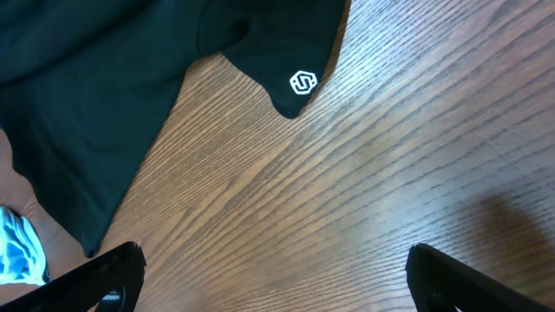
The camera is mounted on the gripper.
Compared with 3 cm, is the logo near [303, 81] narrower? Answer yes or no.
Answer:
yes
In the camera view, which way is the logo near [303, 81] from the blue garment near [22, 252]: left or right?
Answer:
right
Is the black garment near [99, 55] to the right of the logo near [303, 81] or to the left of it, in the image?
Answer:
left
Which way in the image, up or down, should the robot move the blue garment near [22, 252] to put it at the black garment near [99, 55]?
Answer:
up
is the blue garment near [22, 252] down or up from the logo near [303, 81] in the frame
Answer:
down
